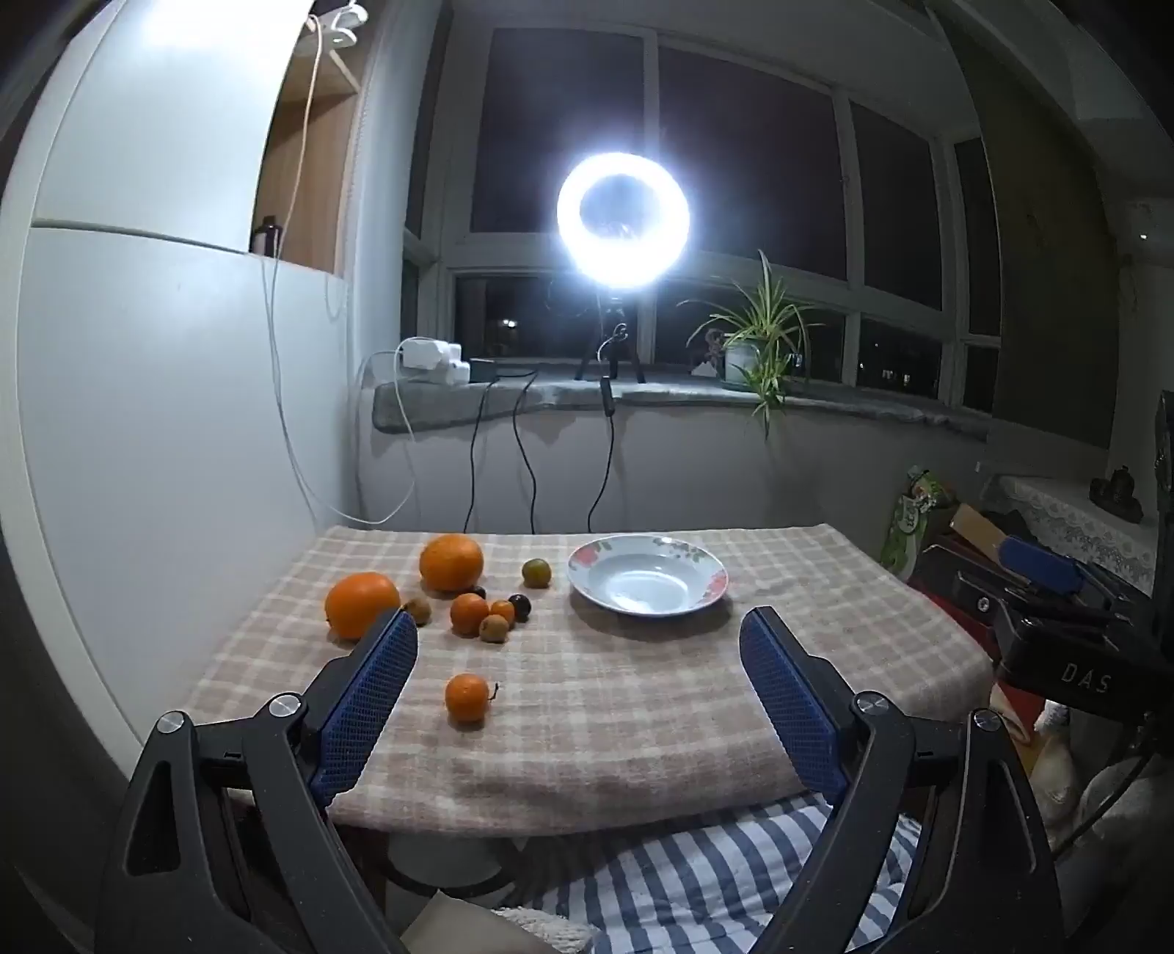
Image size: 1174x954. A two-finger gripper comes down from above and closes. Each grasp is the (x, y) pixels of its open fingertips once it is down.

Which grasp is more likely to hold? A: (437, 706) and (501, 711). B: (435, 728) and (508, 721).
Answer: A

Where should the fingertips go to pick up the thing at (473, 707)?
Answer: [[434, 711], [503, 703]]

